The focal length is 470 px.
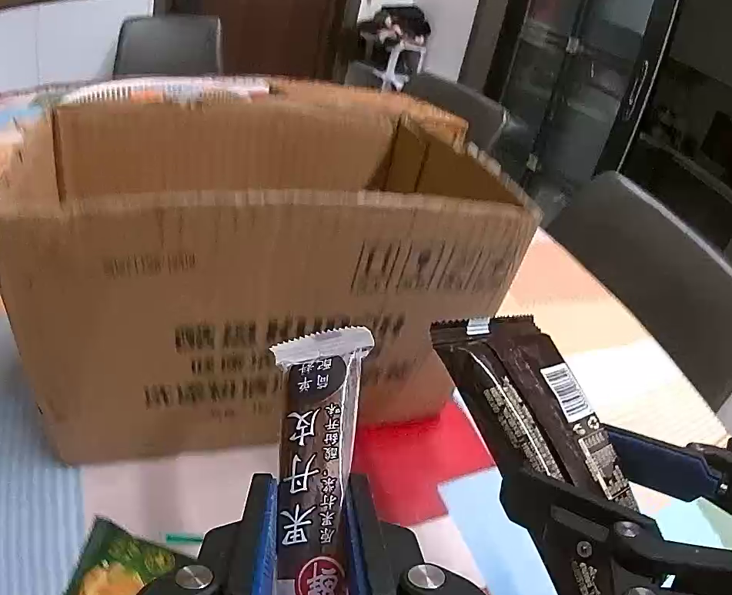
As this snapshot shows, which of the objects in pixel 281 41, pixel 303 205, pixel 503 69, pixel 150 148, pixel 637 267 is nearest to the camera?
pixel 303 205

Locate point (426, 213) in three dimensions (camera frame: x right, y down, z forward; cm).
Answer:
(2.4, -3.3, 18.3)

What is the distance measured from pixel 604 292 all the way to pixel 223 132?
0.458 m

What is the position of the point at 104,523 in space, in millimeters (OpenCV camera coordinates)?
(-125, 106, 182)

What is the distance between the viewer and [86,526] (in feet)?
0.589

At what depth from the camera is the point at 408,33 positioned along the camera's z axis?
2.022m

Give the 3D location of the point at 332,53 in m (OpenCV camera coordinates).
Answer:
(-0.135, -1.286, 2.245)

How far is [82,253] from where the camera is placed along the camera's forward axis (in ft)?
0.451

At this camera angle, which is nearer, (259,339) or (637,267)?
(259,339)

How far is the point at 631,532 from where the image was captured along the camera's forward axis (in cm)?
9.8

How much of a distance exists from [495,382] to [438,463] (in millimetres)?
127

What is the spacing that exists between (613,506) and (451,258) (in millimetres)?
123

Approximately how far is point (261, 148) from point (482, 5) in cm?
188.0

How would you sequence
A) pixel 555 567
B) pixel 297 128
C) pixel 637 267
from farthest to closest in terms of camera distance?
pixel 637 267 → pixel 297 128 → pixel 555 567

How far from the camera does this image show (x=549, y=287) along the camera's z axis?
49.4cm

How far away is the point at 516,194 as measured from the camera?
0.754 feet

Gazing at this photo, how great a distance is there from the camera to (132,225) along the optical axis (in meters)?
0.140

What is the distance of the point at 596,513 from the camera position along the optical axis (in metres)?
0.112

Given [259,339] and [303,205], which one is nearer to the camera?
[303,205]

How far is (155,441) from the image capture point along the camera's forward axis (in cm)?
21.2

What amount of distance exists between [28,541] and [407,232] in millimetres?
227

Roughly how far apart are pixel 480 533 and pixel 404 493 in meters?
0.050

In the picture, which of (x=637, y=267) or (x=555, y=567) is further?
(x=637, y=267)
